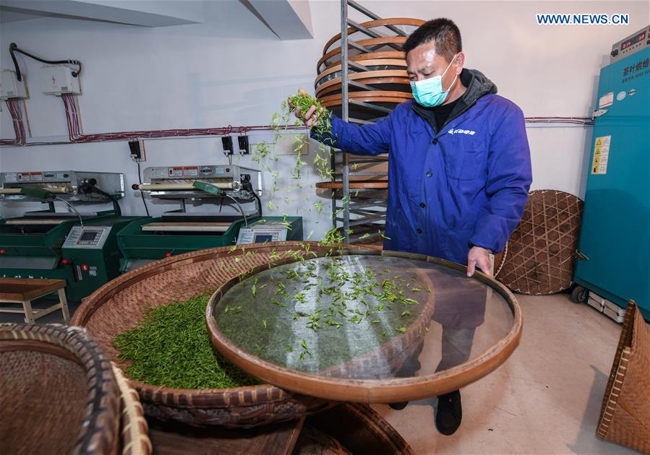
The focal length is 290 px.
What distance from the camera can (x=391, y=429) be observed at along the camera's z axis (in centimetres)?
106

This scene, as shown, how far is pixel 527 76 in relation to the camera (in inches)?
116

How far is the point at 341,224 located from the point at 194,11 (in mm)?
2789

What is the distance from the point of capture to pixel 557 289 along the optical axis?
299 cm

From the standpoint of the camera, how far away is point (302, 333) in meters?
0.77

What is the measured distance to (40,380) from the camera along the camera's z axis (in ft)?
1.67

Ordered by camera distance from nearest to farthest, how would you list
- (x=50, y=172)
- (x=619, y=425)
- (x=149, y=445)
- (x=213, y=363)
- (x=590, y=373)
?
(x=149, y=445), (x=213, y=363), (x=619, y=425), (x=590, y=373), (x=50, y=172)

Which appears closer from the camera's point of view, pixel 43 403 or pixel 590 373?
pixel 43 403

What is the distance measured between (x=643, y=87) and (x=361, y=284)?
296 cm

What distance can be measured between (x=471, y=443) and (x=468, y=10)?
3627 mm

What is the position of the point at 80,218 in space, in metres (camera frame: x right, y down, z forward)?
(-2.36, -0.09, 2.80)

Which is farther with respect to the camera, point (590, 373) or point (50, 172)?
point (50, 172)

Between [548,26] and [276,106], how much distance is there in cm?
284

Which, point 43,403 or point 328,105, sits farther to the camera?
point 328,105

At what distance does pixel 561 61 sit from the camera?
2898 millimetres

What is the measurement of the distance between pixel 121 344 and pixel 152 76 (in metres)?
3.52

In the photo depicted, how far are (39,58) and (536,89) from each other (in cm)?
579

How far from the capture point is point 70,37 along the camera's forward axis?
3.52 metres

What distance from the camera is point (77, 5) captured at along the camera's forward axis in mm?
2727

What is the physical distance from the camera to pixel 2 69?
3711 mm

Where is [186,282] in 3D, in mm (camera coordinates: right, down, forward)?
(-639, 251, 1336)

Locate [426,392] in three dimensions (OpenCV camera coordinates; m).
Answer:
(0.19, 0.31, 0.54)

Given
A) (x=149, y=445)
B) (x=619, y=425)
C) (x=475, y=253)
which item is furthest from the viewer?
(x=619, y=425)
